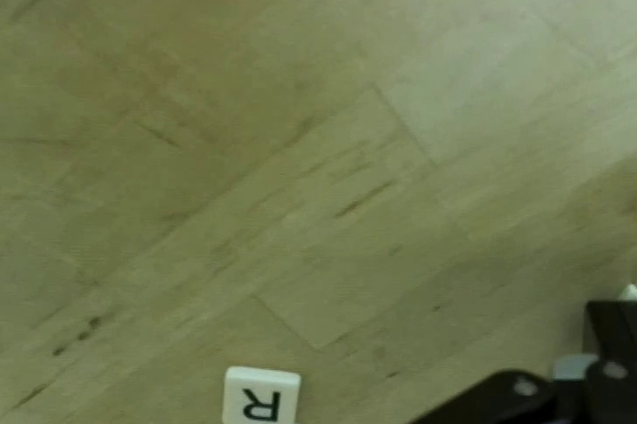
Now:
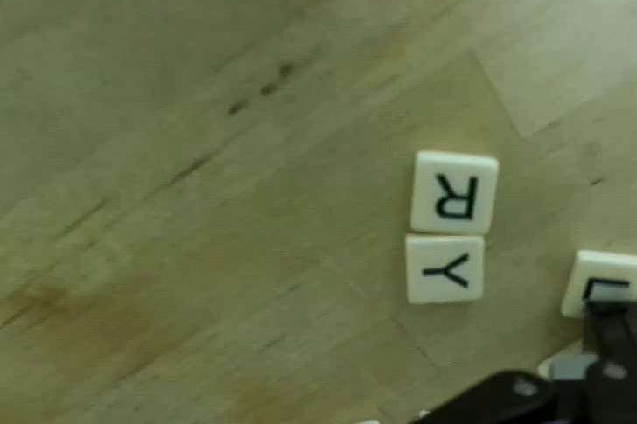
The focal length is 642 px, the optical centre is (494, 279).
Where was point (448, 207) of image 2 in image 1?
[255, 412]
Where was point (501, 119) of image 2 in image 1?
[293, 338]
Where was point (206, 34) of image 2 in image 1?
[21, 304]
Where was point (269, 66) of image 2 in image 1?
[79, 321]
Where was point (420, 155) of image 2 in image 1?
[228, 369]
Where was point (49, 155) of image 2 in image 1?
out of view
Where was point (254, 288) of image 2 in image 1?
out of view
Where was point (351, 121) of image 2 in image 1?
[161, 351]
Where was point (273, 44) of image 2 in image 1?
[79, 305]
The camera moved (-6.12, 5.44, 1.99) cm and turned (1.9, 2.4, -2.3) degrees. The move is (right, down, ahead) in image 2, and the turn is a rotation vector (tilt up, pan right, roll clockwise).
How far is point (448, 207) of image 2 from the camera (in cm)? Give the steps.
Match in image 1: (255, 412)
Lens distortion: small
With the camera's turn undone = (255, 412) rotated by (-1.9, -2.4, 2.3) degrees = (216, 426)
Disparity in x = 216 - 448 = -232 px
Pixels from centre = 216 - 494 = -278 px
Depth = (focal length * move right - pixels from centre * move ahead) / disparity = (642 * (-6.12) - (-278) * 1.99) / (-232) = (-3929.04 - (-553.22)) / (-232) = -3375.82 / (-232) = 14.6 cm
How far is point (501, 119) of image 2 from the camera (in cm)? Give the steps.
Match in image 1: (293, 338)
Lens distortion: small
With the camera's turn undone = (293, 338) rotated by (-1.9, -2.4, 2.3) degrees = (260, 352)
Disparity in x = 260 - 501 = -241 px
Pixels from centre = 260 - 494 = -234 px
Depth = (focal length * move right - pixels from centre * move ahead) / disparity = (642 * (-6.12) - (-234) * 1.99) / (-241) = (-3929.04 - (-465.66)) / (-241) = -3463.38 / (-241) = 14.4 cm
